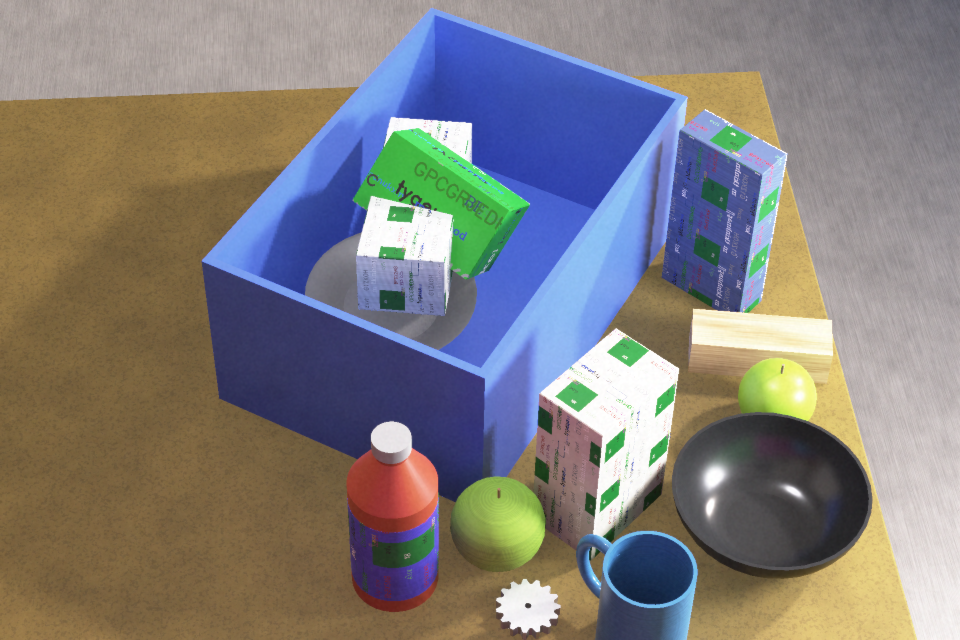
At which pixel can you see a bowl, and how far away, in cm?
(771, 494), 159.9 cm

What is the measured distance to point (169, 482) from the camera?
1603 mm

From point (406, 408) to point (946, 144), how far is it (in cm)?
154.8

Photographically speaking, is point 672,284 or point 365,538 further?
point 672,284

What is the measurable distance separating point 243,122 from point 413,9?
117.9 centimetres

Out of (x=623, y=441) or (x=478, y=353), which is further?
(x=478, y=353)

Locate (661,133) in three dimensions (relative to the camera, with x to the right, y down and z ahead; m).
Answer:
(0.158, -0.162, 1.659)

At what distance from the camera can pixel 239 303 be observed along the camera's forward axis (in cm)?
155.6

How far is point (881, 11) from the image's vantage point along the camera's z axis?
306.5cm

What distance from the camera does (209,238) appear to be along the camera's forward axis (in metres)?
1.803

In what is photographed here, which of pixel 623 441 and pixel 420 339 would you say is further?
pixel 420 339

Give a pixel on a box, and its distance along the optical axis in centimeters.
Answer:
[722,213], 166.6 centimeters

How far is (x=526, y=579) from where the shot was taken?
1.529 metres

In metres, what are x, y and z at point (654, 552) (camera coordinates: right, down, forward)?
(0.134, 0.178, 1.465)

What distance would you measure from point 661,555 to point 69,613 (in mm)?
469

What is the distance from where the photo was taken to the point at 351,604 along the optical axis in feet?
4.992

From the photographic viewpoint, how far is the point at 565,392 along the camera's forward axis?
4.810 feet

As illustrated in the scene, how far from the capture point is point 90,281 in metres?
1.762

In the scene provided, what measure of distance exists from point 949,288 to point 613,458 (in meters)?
1.296
